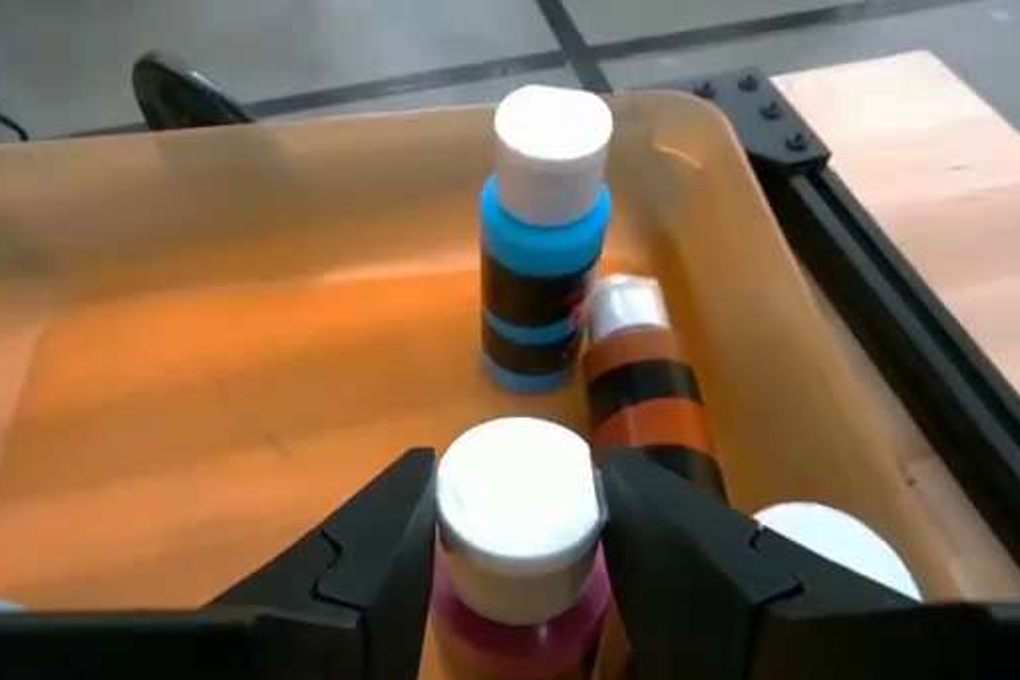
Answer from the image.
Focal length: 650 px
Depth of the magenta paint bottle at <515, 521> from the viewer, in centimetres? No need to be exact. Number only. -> 9
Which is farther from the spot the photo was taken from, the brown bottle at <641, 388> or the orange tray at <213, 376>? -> orange tray
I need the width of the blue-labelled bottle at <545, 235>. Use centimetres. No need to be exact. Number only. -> 3
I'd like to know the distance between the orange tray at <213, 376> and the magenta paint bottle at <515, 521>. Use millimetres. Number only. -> 175
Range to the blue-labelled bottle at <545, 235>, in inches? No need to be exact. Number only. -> 6
